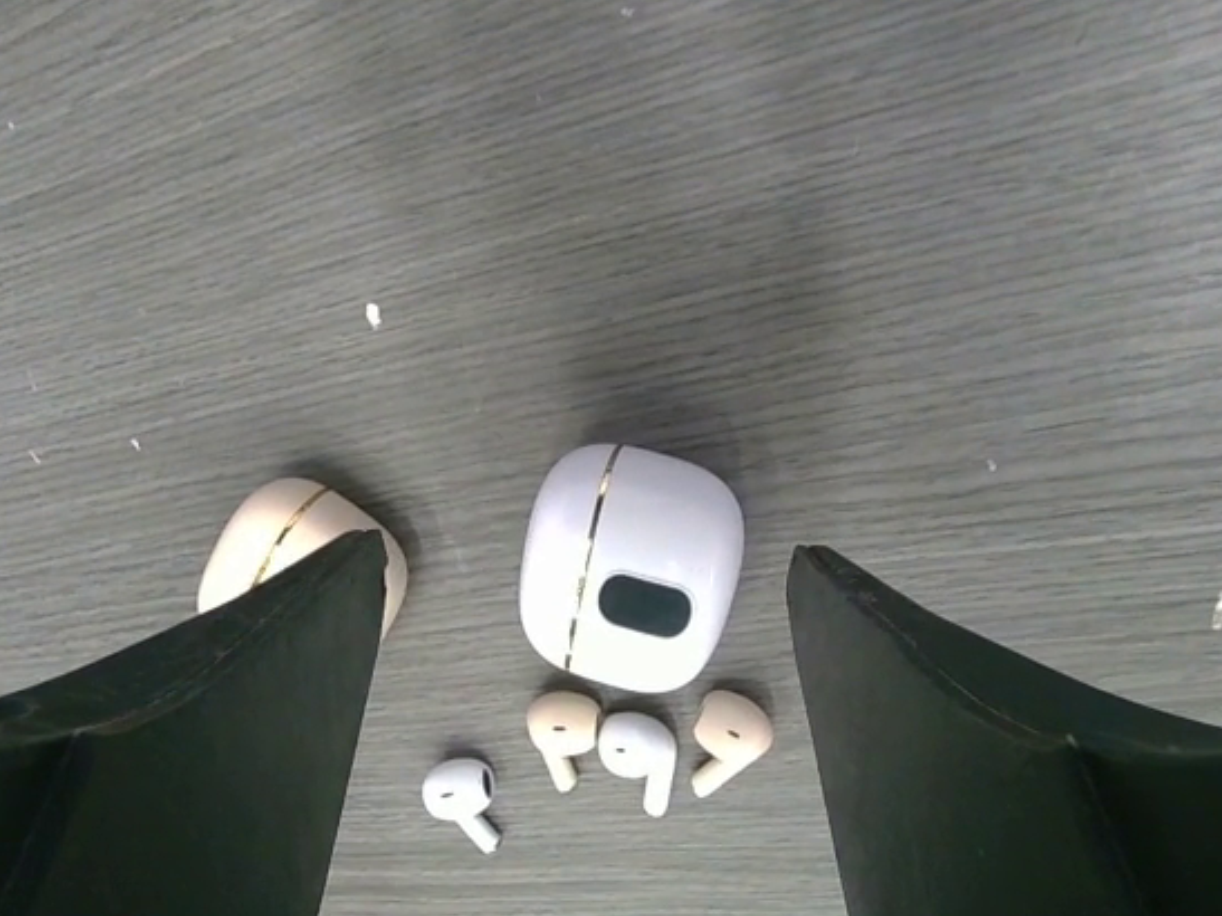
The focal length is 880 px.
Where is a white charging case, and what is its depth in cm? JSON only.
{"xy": [633, 550], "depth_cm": 17.2}
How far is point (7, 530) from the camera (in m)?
0.25
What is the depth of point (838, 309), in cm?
16.9
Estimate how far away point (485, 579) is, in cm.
21.1
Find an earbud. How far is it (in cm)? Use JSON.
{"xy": [633, 745], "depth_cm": 20.5}
